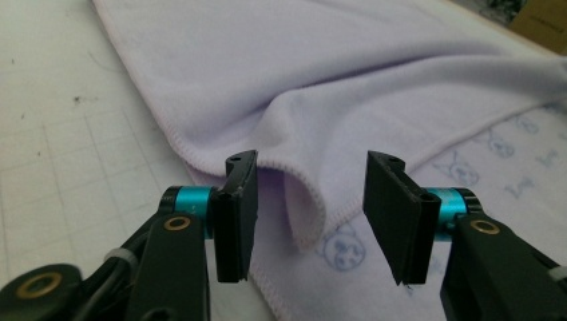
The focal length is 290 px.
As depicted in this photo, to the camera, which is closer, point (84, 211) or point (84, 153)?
point (84, 211)

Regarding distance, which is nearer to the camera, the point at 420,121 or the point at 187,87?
the point at 187,87

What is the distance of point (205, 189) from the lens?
0.081m

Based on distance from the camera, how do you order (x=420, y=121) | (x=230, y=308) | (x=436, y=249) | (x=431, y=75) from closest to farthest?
(x=230, y=308) < (x=436, y=249) < (x=420, y=121) < (x=431, y=75)

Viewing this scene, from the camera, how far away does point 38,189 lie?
13.1 centimetres

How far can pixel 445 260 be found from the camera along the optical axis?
13.6 cm

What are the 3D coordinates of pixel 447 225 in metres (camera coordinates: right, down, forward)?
(0.043, 0.017, 0.075)

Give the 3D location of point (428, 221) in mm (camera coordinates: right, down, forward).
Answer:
(35, 15, 71)

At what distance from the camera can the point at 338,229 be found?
0.479 ft

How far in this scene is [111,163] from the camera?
0.483 feet

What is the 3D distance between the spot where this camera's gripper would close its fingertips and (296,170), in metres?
0.006

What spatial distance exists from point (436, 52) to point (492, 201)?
0.143m

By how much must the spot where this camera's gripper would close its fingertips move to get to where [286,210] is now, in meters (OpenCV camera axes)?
(-0.008, 0.016, 0.025)

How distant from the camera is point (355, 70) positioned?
21.8cm

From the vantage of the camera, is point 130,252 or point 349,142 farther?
point 349,142

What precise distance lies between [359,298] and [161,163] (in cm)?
11.7

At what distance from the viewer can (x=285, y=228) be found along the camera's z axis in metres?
0.138

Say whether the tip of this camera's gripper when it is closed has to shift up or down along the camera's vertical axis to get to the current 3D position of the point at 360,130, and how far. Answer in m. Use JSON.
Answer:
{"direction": "up", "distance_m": 0.027}

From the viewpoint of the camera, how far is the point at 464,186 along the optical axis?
0.183 meters

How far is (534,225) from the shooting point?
0.170m

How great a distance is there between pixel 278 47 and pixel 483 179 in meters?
0.174

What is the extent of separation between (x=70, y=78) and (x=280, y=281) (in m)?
0.181

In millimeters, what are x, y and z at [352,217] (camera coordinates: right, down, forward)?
(35, 29, 146)

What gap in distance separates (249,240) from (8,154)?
0.139 metres

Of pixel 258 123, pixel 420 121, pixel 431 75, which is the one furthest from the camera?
pixel 431 75

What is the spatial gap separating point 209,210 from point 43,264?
0.086 m

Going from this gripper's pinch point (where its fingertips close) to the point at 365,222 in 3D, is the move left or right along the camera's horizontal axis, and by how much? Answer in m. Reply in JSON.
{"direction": "right", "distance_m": 0.033}
